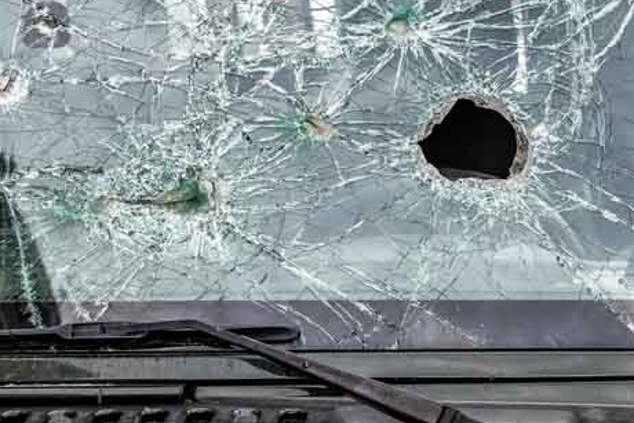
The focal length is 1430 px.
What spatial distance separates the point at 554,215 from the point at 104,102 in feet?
2.25

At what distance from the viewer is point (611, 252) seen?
2070 millimetres

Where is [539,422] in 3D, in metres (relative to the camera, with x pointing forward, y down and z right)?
(1.92, 0.29, 0.30)

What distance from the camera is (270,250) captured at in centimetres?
210

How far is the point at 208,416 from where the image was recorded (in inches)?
76.7

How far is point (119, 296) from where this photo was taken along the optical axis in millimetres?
2080

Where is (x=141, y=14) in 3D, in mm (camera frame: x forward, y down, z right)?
(2179, -294, -262)

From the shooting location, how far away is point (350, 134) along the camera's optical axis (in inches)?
85.0

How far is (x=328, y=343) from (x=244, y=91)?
16.3 inches

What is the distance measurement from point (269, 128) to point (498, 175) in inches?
13.7

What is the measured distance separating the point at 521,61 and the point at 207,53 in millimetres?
476

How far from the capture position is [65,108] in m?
2.16

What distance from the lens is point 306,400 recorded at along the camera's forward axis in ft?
6.56

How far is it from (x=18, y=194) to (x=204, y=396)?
0.42 m

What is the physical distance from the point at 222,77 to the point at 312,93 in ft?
0.45

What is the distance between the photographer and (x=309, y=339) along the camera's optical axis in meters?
2.02

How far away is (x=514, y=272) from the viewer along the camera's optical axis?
2.08 m

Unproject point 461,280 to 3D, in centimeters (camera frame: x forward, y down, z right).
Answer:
(206, 10, 21)
